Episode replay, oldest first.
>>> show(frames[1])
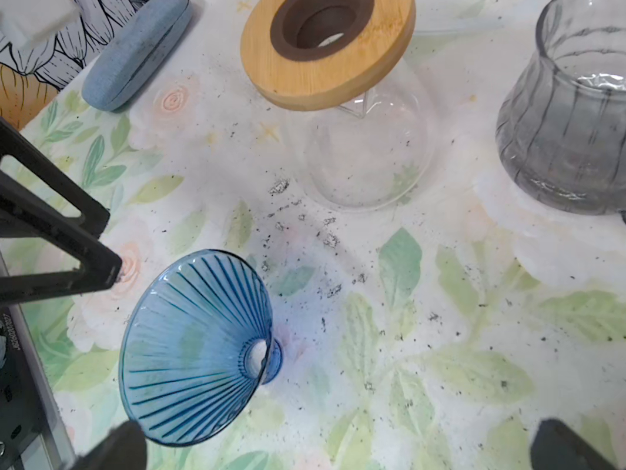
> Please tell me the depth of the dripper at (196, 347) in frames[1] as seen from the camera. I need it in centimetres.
roughly 25.6 centimeters
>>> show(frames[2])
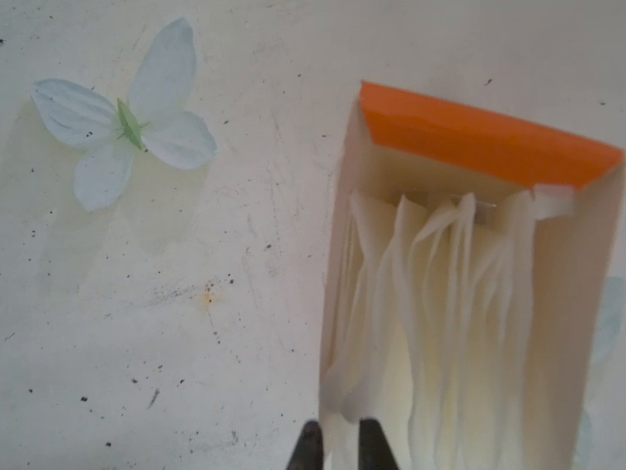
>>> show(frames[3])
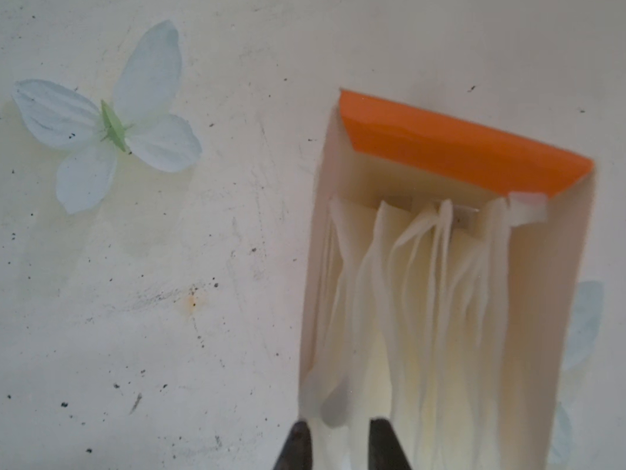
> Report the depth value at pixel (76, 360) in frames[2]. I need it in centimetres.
roughly 23.9 centimeters
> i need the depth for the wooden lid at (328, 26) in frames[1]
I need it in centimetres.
roughly 22.4 centimeters
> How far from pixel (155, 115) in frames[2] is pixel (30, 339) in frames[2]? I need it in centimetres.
roughly 14.2 centimeters
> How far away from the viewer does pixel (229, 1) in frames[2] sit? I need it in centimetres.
roughly 22.6 centimeters
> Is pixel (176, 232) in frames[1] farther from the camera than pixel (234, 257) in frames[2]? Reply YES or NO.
YES
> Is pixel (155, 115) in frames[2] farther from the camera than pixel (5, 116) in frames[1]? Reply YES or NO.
NO
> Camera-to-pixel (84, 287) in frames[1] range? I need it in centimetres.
roughly 18.3 centimeters
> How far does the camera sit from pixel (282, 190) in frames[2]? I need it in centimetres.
roughly 21.8 centimeters
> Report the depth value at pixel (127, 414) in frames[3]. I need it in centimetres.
roughly 22.9 centimeters
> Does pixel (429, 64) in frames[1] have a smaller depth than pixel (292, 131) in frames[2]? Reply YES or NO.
NO
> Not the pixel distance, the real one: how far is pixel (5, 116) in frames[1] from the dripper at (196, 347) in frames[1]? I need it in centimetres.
roughly 51.1 centimeters
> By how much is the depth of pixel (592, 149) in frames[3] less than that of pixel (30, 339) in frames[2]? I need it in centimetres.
5.3 centimeters
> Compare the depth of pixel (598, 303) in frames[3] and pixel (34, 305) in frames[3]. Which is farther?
pixel (34, 305) in frames[3]
